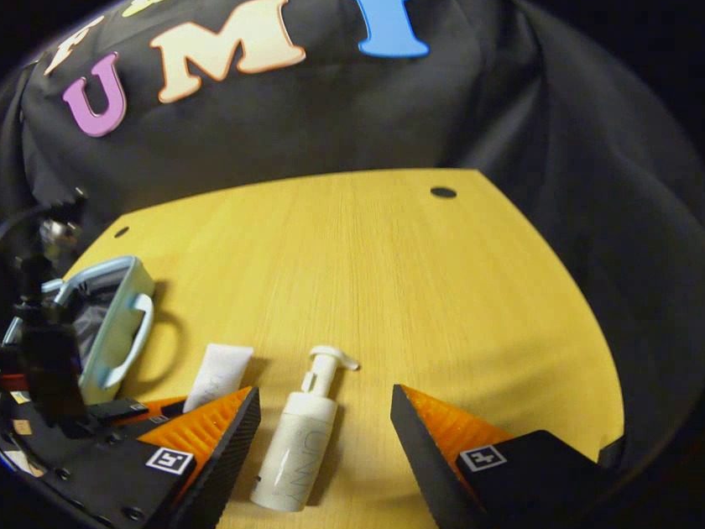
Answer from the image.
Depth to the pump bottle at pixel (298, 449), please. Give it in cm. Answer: 16.9 cm
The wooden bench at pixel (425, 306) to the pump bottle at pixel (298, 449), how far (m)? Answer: 0.238 m
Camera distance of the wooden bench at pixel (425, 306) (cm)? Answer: 33.0 cm
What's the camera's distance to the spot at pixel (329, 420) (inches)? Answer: 8.0 in
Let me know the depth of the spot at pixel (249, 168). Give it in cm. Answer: 67.4 cm
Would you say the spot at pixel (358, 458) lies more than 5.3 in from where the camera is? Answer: yep
